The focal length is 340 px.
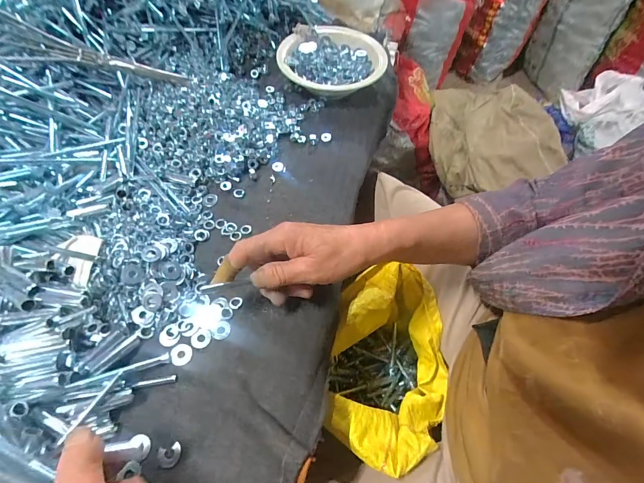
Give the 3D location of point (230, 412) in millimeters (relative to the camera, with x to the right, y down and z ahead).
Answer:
(-78, 146, 286)

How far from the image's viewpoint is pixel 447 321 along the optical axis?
464mm

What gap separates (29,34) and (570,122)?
0.979 metres

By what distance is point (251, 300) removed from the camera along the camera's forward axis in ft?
1.148

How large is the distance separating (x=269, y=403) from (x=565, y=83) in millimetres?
1831

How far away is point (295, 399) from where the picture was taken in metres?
0.300

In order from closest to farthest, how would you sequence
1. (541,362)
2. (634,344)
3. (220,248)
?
1. (634,344)
2. (541,362)
3. (220,248)

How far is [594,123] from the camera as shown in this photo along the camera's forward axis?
73.1 cm

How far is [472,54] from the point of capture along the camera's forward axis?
1470mm

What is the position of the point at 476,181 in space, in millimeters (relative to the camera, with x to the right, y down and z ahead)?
(318, -123, 688)

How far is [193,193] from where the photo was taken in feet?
1.380

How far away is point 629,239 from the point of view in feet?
0.675

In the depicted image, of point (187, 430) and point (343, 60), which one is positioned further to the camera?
point (343, 60)

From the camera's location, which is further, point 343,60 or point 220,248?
point 343,60

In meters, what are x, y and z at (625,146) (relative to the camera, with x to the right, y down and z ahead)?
(0.238, -0.075, 0.264)

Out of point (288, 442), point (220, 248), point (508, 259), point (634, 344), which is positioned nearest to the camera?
point (634, 344)

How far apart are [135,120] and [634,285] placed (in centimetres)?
54.5

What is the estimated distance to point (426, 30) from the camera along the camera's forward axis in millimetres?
1021

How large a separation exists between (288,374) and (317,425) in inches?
1.94

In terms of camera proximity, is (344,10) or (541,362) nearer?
(541,362)

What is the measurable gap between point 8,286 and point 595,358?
1.543 feet

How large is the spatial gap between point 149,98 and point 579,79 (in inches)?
69.80

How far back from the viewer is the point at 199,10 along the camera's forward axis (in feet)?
1.826
